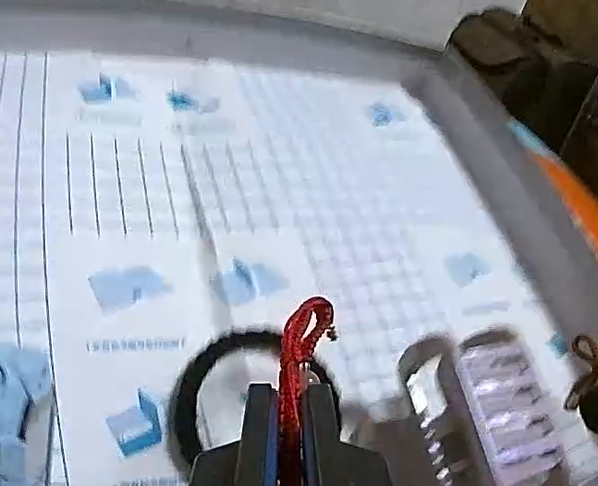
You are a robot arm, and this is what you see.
- How far does the camera sit from point <571, 182>? Measure in mm. No need to be exact. Leave out the unit.
= 383
- Estimate the distance from the camera to point <429, 78>. Measure in mm. No need to be exact. Leave out the unit.
= 318
- Depth comparison between point <60, 54> and point <5, 278>: which is farther?
= point <60, 54>
- How far back from the lens is point <400, 433>? Measure in mm. No need to be exact. Leave out the unit.
= 178
- checking depth order, point <500, 247> or point <563, 135> nearer the camera?
= point <500, 247>
